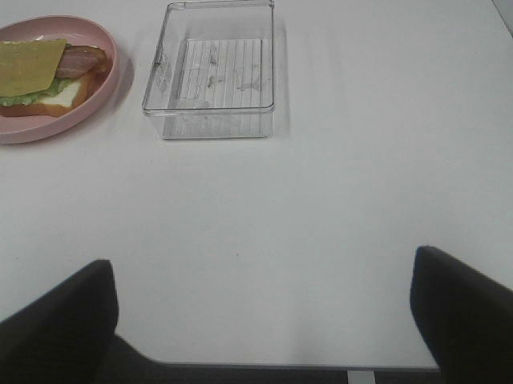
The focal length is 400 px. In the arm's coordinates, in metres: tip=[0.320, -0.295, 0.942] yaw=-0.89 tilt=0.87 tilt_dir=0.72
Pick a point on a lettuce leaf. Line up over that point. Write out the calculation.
Lettuce leaf: at (26, 99)
Going straight down, the gripper lands at: (264, 352)
Offset right in the image ≈ -0.257 m
Offset up in the image ≈ 0.260 m
Image right, in the arm's axes = (cos(yaw), sin(yaw)) = (cos(-0.89), sin(-0.89)) = (0.629, -0.777)
Image up, in the arm's axes = (-sin(yaw), cos(yaw)) = (0.777, 0.629)
Move = offset right × image right + offset up × image up = -0.257 × (0.629, -0.777) + 0.260 × (0.777, 0.629) = (0.040, 0.363) m
Target = tip + move = (0.320, -0.295) + (0.040, 0.363) = (0.360, 0.068) m
Length of the move = √(0.040² + 0.363²) = 0.365 m
Already lined up (within 0.02 m)? 0.365 ≥ 0.02, so no
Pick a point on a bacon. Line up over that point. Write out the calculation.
Bacon: at (78, 59)
Going straight down, the gripper lands at: (264, 352)
Offset right in the image ≈ -0.208 m
Offset up in the image ≈ 0.314 m
Image right, in the arm's axes = (cos(yaw), sin(yaw)) = (cos(-0.89), sin(-0.89)) = (0.629, -0.777)
Image up, in the arm's axes = (-sin(yaw), cos(yaw)) = (0.777, 0.629)
Move = offset right × image right + offset up × image up = -0.208 × (0.629, -0.777) + 0.314 × (0.777, 0.629) = (0.113, 0.359) m
Target = tip + move = (0.320, -0.295) + (0.113, 0.359) = (0.433, 0.064) m
Length of the move = √(0.113² + 0.359²) = 0.376 m
Already lined up (within 0.02 m)? 0.376 ≥ 0.02, so no
